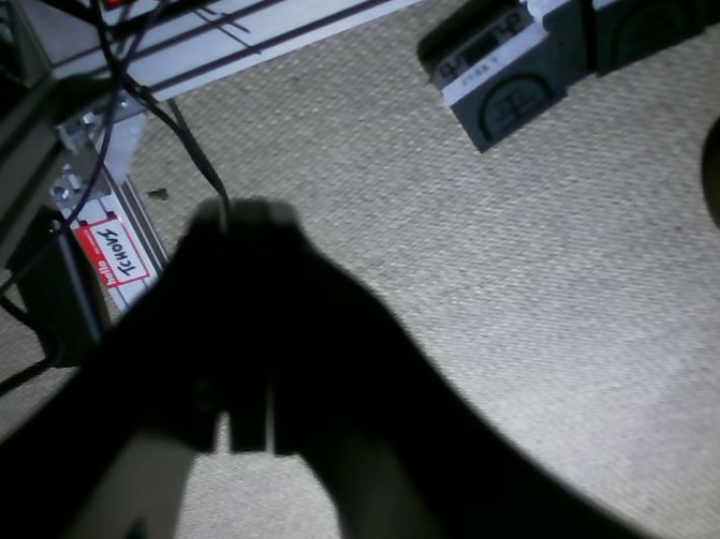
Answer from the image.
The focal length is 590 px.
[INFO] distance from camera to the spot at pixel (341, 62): 0.59 metres
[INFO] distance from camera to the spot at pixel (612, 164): 0.71 metres
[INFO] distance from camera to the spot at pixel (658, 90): 0.68 metres
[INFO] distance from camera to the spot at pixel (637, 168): 0.72 metres
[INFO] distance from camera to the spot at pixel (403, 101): 0.62 metres
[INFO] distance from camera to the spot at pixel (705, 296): 0.84 metres
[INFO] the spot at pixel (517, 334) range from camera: 0.82 metres
